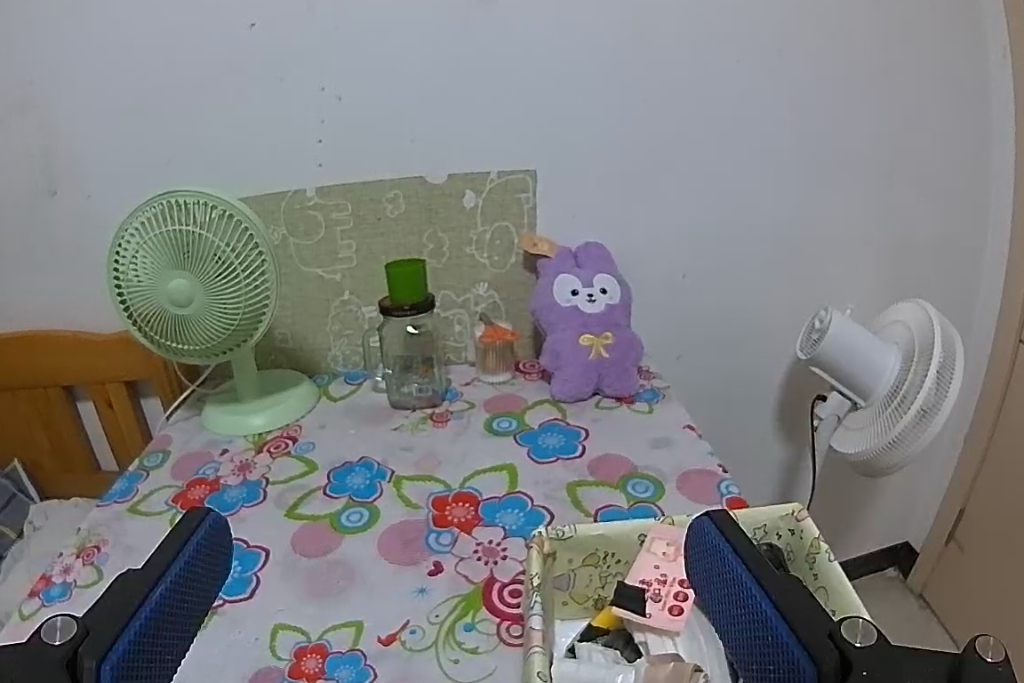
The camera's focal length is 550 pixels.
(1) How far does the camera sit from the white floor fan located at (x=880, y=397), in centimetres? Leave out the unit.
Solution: 63
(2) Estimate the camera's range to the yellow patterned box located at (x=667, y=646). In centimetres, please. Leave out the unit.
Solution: 24
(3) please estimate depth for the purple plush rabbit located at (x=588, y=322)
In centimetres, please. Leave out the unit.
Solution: 68
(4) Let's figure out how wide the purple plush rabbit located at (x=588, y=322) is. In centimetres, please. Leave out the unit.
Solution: 13
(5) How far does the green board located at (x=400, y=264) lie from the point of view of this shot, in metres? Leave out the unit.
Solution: 0.66
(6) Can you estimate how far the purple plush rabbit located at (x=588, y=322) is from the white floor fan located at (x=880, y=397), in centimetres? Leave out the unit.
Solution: 47
